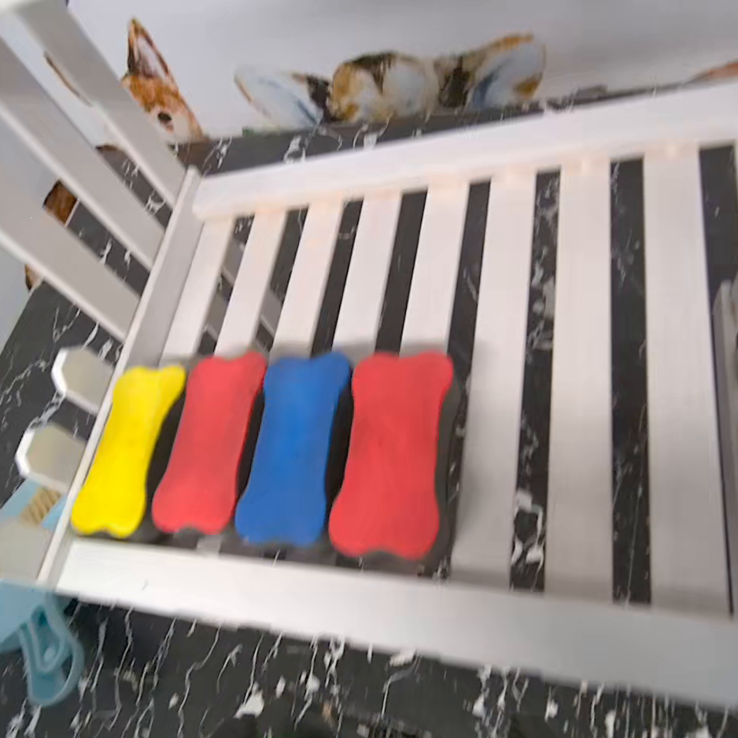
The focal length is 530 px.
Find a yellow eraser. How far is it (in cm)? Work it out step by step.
Pixel: (109, 507)
Edge pixels: (102, 531), (156, 369)
Size in the image = √((156 − 102)² + (531 − 369)²) = 171 px
Real size ≈ 6.8 cm
Distance = focal length × real size ÷ size in the image = 530 × 6.8 ÷ 171 = 21.1 cm
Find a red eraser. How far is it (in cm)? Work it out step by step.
Pixel: (198, 485)
Edge pixels: (186, 529), (234, 358)
Size in the image = √((234 − 186)² + (529 − 358)²) = 178 px
Real size ≈ 6.8 cm
Distance = focal length × real size ÷ size in the image = 530 × 6.8 ÷ 178 = 20.2 cm
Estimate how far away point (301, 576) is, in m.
0.184
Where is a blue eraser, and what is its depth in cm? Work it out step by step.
Pixel: (282, 504)
Edge pixels: (276, 544), (307, 360)
Size in the image = √((307 − 276)² + (544 − 360)²) = 187 px
Real size ≈ 6.8 cm
Distance = focal length × real size ÷ size in the image = 530 × 6.8 ÷ 187 = 19.3 cm
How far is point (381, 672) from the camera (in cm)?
30.5
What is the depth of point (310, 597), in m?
0.181
